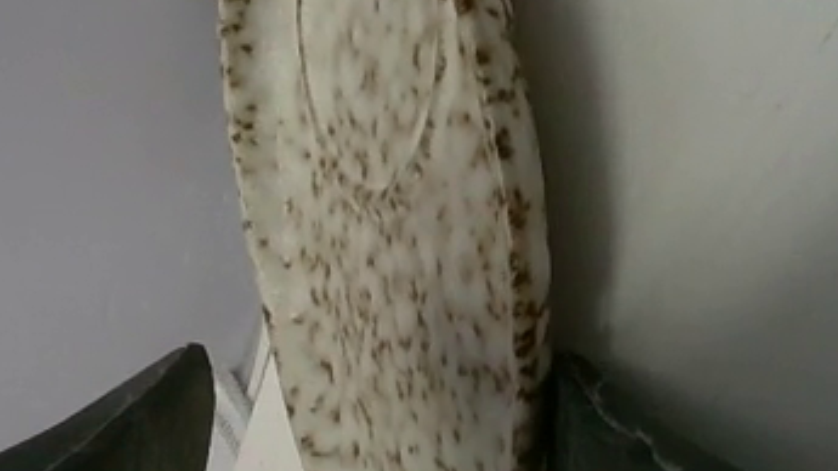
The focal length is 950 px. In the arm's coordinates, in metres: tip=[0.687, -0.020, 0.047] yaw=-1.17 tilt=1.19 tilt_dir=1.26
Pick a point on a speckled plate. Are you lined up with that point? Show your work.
Speckled plate: at (382, 134)
Going straight down, the gripper lands at: (453, 362)
Gap right in the image ≈ -0.024 m
Gap up in the image ≈ 0.035 m
Image right, in the arm's axes = (cos(yaw), sin(yaw)) = (cos(-1.17), sin(-1.17)) = (0.390, -0.921)
Image up, in the arm's axes = (-sin(yaw), cos(yaw)) = (0.921, 0.390)
Move = gap right * image right + gap up * image up = -0.024 * (0.390, -0.921) + 0.035 * (0.921, 0.390) = (0.023, 0.036) m
Goal = tip + move = (0.687, -0.020) + (0.023, 0.036) = (0.710, 0.016) m
Length of the move = sqrt(0.023^2 + 0.036^2) = 0.043 m
Lined up (within 0.02 m)? 0.043 >= 0.02, so no
